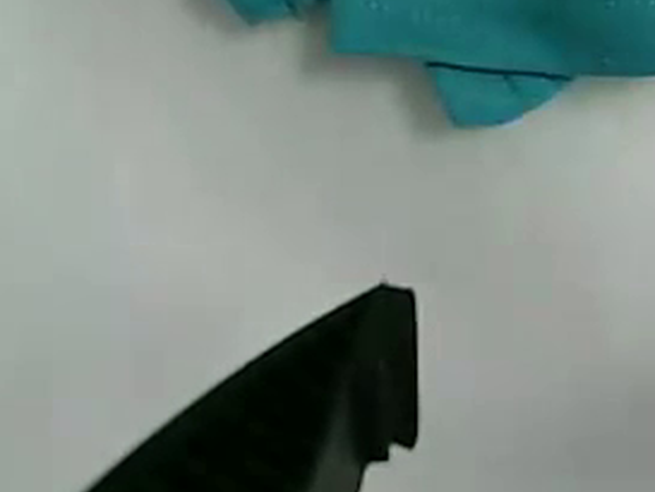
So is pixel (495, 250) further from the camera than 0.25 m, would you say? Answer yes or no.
No.
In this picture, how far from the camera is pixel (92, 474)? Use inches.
9.2 in.
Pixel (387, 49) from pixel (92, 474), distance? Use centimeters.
11.2 cm.
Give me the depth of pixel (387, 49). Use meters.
0.179 m.
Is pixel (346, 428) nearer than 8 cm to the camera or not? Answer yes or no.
No.
